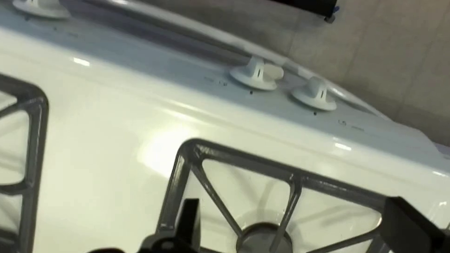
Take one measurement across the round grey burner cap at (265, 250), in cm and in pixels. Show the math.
Physical size ≈ 6.6 cm
Endpoints: (236, 250), (292, 250)
Apparent size = 292 - 236 = 56 px
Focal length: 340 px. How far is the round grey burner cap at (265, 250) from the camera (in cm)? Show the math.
Distance = focal length * physical size / apparent size = 340 * 6.6 / 56 = 40.1 cm
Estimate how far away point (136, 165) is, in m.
0.374
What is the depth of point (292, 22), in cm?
116.4
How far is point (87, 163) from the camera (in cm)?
37.8
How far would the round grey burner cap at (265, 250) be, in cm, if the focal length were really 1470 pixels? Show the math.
Distance = focal length * physical size / apparent size = 1470 * 6.6 / 56 = 173.2 cm
